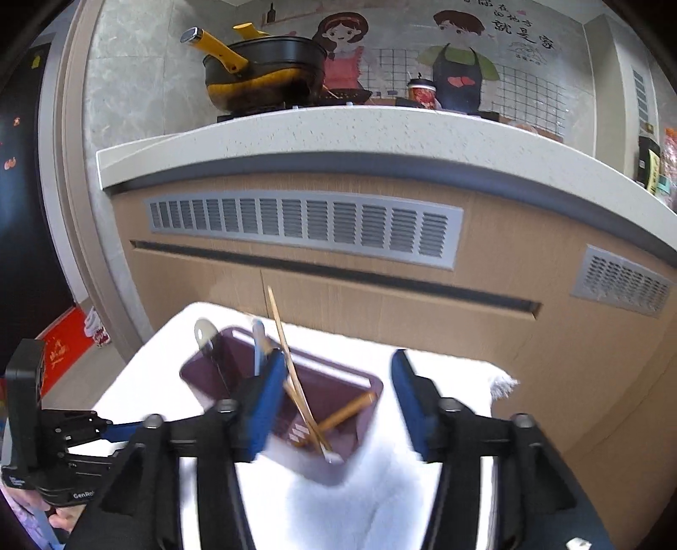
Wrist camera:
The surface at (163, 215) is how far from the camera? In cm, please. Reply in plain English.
It's 42.5 cm away.
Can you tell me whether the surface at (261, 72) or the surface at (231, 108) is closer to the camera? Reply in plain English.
It's the surface at (261, 72).
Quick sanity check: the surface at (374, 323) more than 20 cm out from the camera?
Yep.
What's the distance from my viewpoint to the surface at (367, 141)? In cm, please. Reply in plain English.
I'd estimate 24.4 cm.
